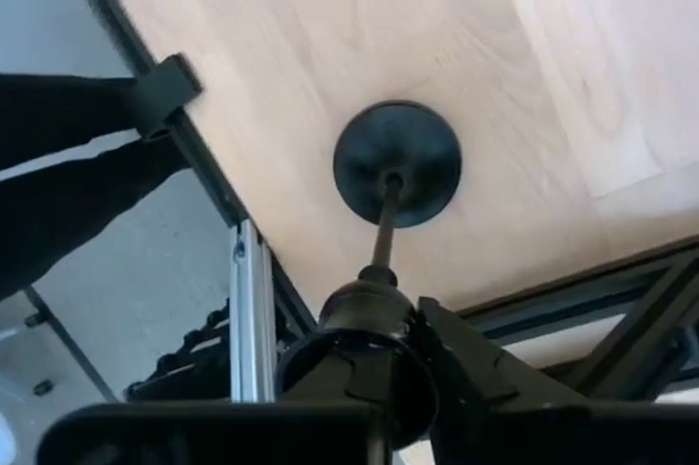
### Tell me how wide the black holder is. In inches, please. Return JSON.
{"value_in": 2.7}

